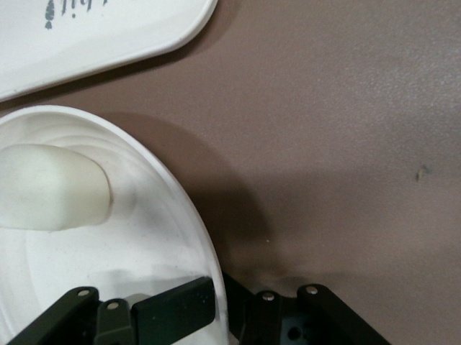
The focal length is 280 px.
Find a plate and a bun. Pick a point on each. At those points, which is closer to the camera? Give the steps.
Plate: pixel (166, 238), depth ≈ 15.0 cm
Bun: pixel (50, 187), depth ≈ 12.4 cm
Compare the depths: 12.4 < 15.0
Answer: bun
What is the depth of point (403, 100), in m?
0.113
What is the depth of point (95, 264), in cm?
16.6
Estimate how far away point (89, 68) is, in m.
0.145
